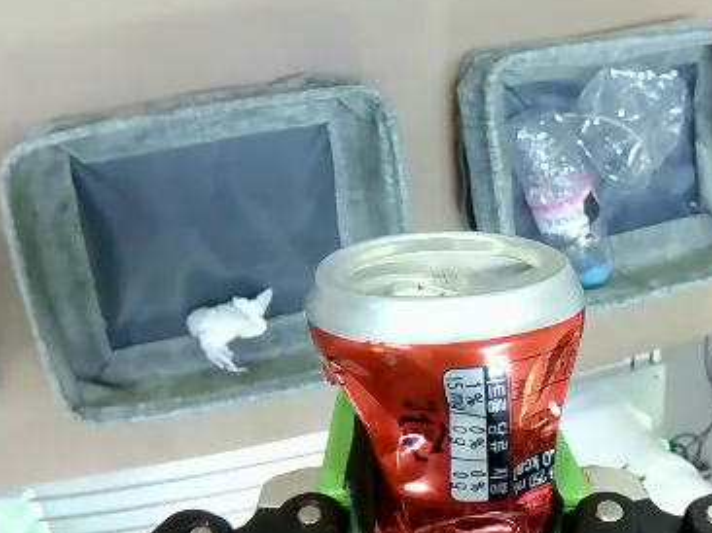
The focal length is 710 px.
Operator: Depth ordering question: the point at (34, 358) in front of the point at (602, 339) relative to the camera? Return a boolean.
Robot: true
Operator: Let me know the depth of the red drink can @ (450, 413). Roughly is fine.
Robot: Approximately 106 mm.
Operator: Distance of the point at (697, 347) from the lens? Roughly is fine.
Robot: Depth: 1867 mm.
Operator: i need the depth for the point at (257, 189)
Roughly is fine.
Robot: 559 mm from the camera.
